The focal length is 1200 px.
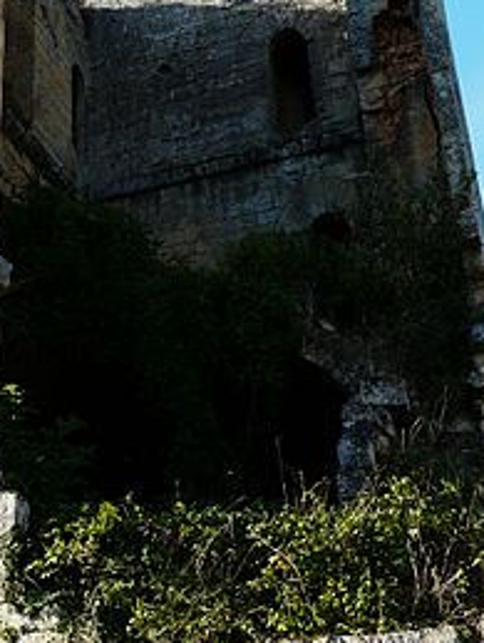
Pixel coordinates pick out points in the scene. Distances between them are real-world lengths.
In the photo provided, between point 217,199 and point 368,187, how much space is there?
1.94m

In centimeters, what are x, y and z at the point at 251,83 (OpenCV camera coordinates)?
(11, -263, 1327)

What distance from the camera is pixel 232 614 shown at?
18.6 ft

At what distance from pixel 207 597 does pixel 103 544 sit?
62 cm

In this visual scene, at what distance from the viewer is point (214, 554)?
5849 mm

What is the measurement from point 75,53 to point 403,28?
4077mm

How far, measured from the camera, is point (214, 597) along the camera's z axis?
5.74m

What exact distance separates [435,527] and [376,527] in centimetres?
28

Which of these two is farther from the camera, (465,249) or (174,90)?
(174,90)

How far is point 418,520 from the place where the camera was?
574 centimetres

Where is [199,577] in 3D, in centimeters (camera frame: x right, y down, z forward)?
(-20, 122, 580)

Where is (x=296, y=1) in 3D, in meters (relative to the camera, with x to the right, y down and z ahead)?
(0.61, -3.59, 13.51)

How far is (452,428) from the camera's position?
938cm

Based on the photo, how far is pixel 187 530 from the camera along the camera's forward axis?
5.91 meters

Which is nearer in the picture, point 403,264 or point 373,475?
point 373,475

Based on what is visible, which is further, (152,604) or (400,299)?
(400,299)

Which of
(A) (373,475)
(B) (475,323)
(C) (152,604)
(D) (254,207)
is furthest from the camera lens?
(D) (254,207)

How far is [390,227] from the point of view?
33.8 feet

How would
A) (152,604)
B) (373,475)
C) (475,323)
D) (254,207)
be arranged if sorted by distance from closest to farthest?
(152,604), (373,475), (475,323), (254,207)

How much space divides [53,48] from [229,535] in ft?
28.1

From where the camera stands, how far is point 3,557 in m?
6.04

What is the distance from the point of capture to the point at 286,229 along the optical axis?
1197cm

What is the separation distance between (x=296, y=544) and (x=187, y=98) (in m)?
8.61
